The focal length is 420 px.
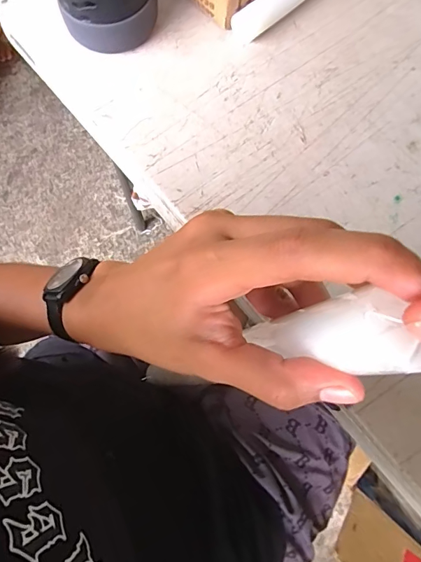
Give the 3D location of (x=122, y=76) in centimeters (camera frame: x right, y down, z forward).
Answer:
(-9.2, -21.1, 40.8)

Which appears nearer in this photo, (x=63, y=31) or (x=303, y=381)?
(x=303, y=381)

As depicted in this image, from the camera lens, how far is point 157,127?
15.67 inches

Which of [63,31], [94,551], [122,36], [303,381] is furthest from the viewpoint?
[63,31]

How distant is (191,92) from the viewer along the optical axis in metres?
0.408

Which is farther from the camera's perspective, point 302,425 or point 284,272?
point 302,425

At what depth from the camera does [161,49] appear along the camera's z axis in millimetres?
415

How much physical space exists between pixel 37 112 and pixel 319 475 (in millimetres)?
1183

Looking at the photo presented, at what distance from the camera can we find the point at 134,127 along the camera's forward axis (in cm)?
39.8

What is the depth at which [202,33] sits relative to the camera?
423 millimetres

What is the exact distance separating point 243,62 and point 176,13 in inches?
3.64

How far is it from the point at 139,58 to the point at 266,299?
12.88 inches

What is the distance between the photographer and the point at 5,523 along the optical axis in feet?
0.693

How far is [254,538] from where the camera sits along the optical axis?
45.1 centimetres

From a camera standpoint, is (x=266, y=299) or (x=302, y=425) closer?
(x=266, y=299)

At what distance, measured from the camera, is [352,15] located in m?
0.447

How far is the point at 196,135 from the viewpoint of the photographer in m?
0.399

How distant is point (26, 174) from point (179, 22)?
0.871 meters

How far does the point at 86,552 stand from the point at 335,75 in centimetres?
45.1

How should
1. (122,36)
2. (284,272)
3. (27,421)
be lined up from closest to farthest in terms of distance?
(284,272) → (27,421) → (122,36)

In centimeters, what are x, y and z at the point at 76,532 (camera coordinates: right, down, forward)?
(-7.8, 14.2, 24.5)

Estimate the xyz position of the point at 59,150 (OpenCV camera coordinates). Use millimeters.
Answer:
(-441, -381, 1155)

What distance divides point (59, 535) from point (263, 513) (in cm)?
29.1
